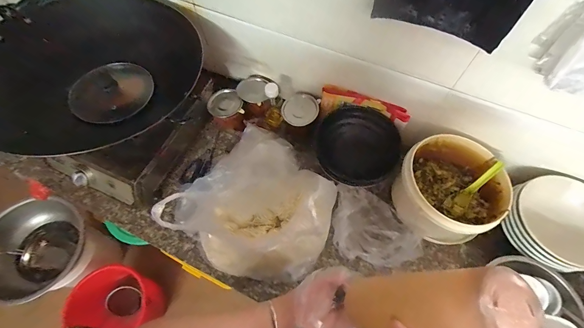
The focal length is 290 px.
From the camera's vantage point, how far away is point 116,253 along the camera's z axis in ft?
4.177

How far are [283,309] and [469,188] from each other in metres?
0.471

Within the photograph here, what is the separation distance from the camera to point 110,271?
1185mm

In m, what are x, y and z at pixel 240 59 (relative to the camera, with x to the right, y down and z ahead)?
(-0.142, -0.291, 0.794)

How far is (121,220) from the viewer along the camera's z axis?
0.703 meters

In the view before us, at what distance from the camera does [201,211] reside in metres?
0.585

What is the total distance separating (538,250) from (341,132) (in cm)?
46.0

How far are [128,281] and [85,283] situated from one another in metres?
0.151

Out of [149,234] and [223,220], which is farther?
[149,234]

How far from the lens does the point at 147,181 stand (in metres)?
0.671

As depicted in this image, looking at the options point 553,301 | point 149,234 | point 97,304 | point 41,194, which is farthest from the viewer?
point 97,304

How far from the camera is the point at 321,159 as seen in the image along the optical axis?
681 mm

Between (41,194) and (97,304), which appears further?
(97,304)

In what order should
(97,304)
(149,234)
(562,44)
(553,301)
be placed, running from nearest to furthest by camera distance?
(562,44) → (553,301) → (149,234) → (97,304)

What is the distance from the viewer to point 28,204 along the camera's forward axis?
1.141 meters

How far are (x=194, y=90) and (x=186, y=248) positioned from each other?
1.246 feet

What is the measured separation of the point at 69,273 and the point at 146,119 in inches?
32.00

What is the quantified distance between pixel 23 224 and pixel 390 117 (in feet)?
4.790

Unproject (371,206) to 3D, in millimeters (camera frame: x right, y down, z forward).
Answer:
(182, 98, 660)

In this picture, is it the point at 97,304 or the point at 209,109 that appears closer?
the point at 209,109

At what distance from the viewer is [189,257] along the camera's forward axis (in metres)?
0.650

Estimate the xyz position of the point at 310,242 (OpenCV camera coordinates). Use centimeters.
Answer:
(3.8, 16.1, 59.0)

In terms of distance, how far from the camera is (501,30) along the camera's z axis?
0.410 meters
